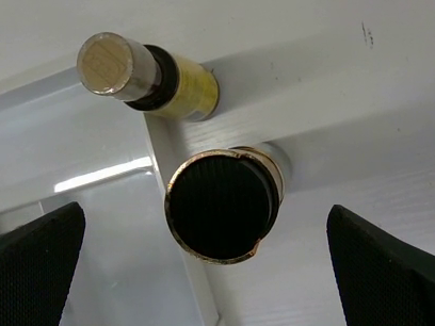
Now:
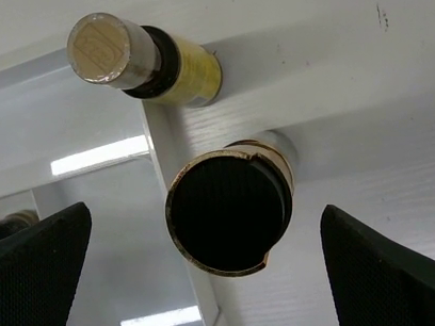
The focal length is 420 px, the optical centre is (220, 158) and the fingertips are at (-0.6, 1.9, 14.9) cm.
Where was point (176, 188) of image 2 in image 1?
[173, 184]
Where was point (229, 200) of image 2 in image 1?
[222, 195]
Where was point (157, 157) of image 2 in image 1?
[158, 168]
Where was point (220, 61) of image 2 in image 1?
[217, 78]
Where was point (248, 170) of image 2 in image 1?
[238, 168]
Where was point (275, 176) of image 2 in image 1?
[263, 174]
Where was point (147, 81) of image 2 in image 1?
[148, 94]
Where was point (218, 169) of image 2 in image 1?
[211, 168]
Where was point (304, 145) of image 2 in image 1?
[297, 156]
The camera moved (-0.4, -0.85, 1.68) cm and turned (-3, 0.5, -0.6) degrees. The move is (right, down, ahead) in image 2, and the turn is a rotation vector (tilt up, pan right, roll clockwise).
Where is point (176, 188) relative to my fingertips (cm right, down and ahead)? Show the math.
Same point in image 1: (173, 184)
Lens distortion: small
Without the rotation = (173, 184) rotated by (3, -0.5, 0.6) degrees = (169, 161)
Shift in y = 161 - 188 = -27 px
Pixels from centre = 161 - 158 = 3 px
Depth = (focal length * move down - pixels from centre * move ahead) / shift = (420 * (-0.85) - 3 * 1.68) / (-27) = (-357 - 5.04) / (-27) = -362.04 / (-27) = 13.4 cm
Right of the camera = (x - centre x) * depth / focal length = (176 - 220) * 13.4 / 420 = -1.4 cm
Down from the camera = (y - centre y) * depth / focal length = (188 - 158) * 13.4 / 420 = 1.0 cm
From the fingertips = (right, down, depth) - fingertips = (-1.4, 1.0, 13.4) - (-0.6, 1.9, 14.9) = (-0.8, -0.9, -1.5) cm
If I closed now, would that point be between the fingertips? maybe
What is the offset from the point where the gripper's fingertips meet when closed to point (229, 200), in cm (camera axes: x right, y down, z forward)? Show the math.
Same point in image 1: (222, 195)
Lens distortion: small
Without the rotation = (222, 195) rotated by (3, -0.5, 0.6) degrees = (218, 173)
Shift in y = 173 - 200 = -27 px
Pixels from centre = 173 - 158 = 15 px
Depth = (focal length * move down - pixels from centre * move ahead) / shift = (420 * (-0.85) - 15 * 1.68) / (-27) = (-357 - 25.2) / (-27) = -382.2 / (-27) = 14.2 cm
Right of the camera = (x - centre x) * depth / focal length = (229 - 220) * 14.2 / 420 = 0.3 cm
Down from the camera = (y - centre y) * depth / focal length = (200 - 158) * 14.2 / 420 = 1.4 cm
From the fingertips = (right, down, depth) - fingertips = (0.3, 1.4, 14.2) - (-0.6, 1.9, 14.9) = (0.9, -0.5, -0.7) cm
If I closed now, would that point be between the fingertips? yes
